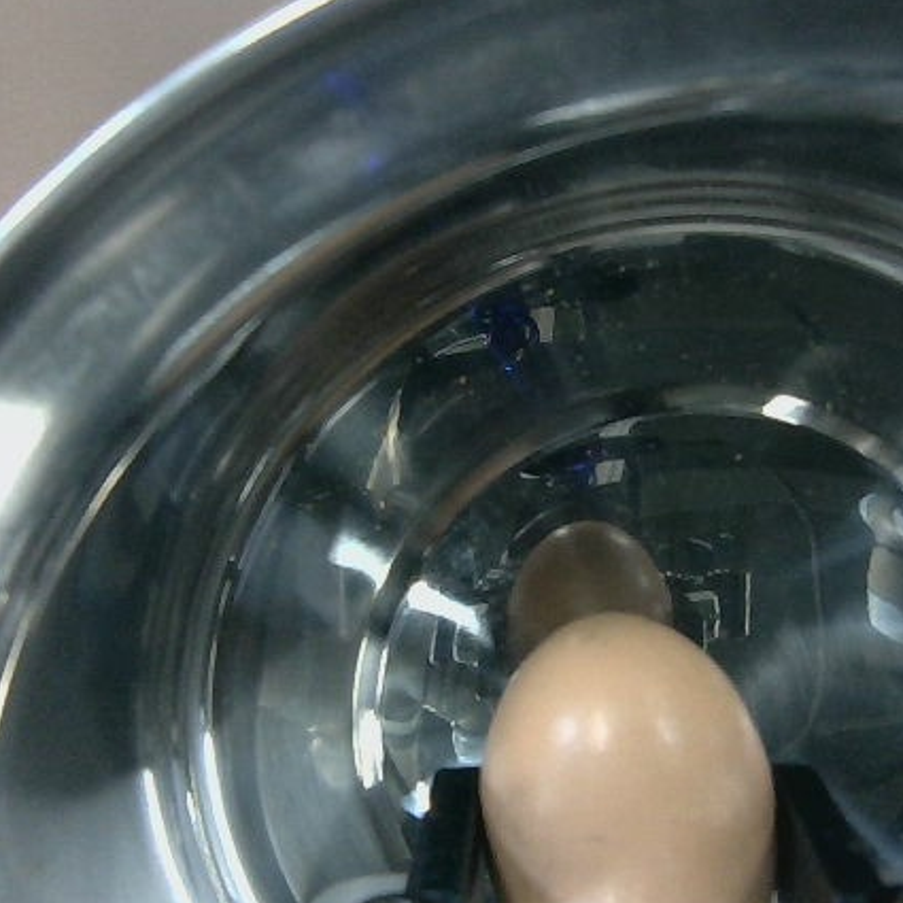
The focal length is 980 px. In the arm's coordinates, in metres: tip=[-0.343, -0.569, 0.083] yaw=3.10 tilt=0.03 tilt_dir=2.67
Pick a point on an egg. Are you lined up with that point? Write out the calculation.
Egg: at (627, 791)
Where the gripper would land: (621, 823)
Offset right in the image ~ -0.002 m
Offset up in the image ~ 0.017 m
Image right, in the arm's axes = (cos(yaw), sin(yaw)) = (cos(3.10), sin(3.10)) = (-0.999, 0.042)
Image up, in the arm's axes = (-sin(yaw), cos(yaw)) = (-0.042, -0.999)
Move = offset right * image right + offset up * image up = -0.002 * (-0.999, 0.042) + 0.017 * (-0.042, -0.999) = (0.001, -0.017) m
Target = tip + move = (-0.343, -0.569) + (0.001, -0.017) = (-0.342, -0.586) m
Length of the move = sqrt(0.001**2 + (-0.017)**2) = 0.017 m
Lined up (within 0.02 m)? 0.017 < 0.02, so yes
